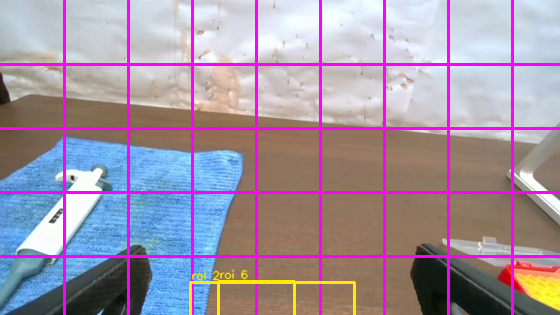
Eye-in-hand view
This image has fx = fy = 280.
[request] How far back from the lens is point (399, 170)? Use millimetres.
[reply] 475 millimetres
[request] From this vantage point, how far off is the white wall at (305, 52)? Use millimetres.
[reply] 558 millimetres
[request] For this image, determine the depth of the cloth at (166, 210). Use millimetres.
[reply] 343 millimetres
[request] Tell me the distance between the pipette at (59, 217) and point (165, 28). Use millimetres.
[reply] 407 millimetres
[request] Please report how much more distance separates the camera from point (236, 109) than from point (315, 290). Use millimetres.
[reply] 349 millimetres
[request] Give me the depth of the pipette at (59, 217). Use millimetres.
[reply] 290 millimetres
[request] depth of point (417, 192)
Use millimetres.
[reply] 426 millimetres
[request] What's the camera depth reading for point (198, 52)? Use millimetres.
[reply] 566 millimetres
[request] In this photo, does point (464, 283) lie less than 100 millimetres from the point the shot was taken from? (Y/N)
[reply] Y
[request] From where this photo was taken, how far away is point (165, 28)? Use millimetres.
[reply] 548 millimetres
